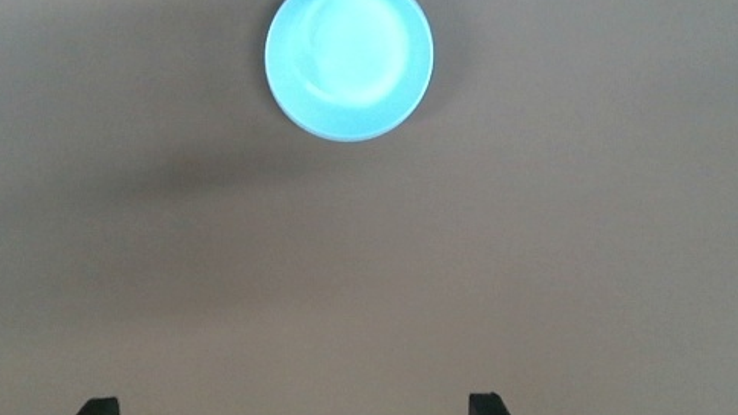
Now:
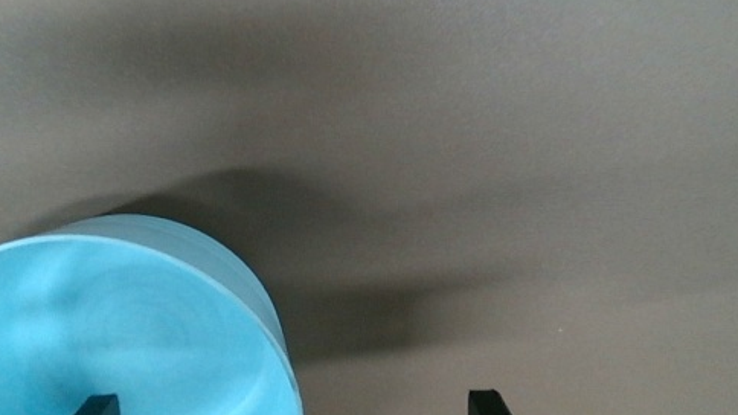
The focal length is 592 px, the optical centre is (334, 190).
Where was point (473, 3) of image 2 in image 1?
out of view
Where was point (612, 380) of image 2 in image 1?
[564, 86]
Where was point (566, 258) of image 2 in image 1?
[549, 21]
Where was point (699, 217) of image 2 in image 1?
[609, 5]
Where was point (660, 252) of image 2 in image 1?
[591, 21]
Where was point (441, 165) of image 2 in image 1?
out of view
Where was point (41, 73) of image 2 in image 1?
out of view
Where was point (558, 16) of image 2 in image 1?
out of view
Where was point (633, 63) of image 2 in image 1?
out of view
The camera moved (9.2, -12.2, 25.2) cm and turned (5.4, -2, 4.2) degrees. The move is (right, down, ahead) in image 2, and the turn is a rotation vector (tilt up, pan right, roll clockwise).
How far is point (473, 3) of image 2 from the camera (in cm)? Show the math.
Same point in image 1: out of view, so can't triangulate
Estimated depth ≈ 17.7 cm
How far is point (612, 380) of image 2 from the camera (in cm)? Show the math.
Same point in image 1: (564, 86)
Lens distortion: small
Corrected for the turn = (564, 86) rotated by (-5.4, 2, -4.2) degrees = (579, 124)
Parallax in y = 124 - 380 = -256 px
Pixels from centre = 124 - 190 = -66 px
Depth = (focal length × move down - pixels from centre × move ahead) / parallax = (592 × (-12.2) - (-66) × 25.2) / (-256) = (-7222.4 - (-1663.2)) / (-256) = -5559.2 / (-256) = 21.7 cm
